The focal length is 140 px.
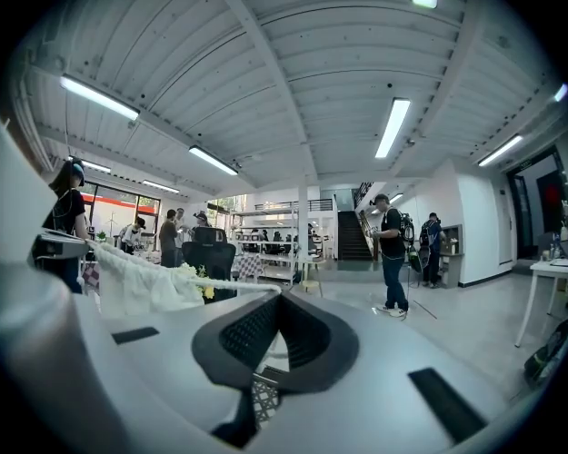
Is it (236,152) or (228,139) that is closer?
(228,139)

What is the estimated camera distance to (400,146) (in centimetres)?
200.2

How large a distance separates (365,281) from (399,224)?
92.87 inches

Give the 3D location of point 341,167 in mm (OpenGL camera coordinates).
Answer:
(1441, 1489, -3126)

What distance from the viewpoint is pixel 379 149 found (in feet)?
5.639

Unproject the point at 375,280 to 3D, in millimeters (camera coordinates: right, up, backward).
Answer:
(2422, -1414, -3114)

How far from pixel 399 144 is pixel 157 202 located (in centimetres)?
776.5

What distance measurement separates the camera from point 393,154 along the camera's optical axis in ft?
7.583

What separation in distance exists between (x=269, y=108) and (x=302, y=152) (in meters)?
1.201

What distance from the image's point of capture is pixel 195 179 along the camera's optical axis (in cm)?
373.0

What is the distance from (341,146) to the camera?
2.347 meters

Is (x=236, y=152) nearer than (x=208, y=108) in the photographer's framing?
No

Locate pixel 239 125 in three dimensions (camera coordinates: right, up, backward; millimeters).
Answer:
(-728, 1663, -1872)

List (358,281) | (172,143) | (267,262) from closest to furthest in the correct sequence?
(172,143), (358,281), (267,262)

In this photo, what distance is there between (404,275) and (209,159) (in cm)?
529.0

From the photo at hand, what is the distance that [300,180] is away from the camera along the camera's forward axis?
3.786 m

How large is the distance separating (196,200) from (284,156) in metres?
3.948

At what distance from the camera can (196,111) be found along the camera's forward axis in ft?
4.723

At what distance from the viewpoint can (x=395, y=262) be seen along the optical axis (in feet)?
5.152

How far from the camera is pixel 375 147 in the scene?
7.222 feet

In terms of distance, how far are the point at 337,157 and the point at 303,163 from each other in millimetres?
814

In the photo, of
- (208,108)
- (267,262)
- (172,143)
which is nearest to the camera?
(208,108)
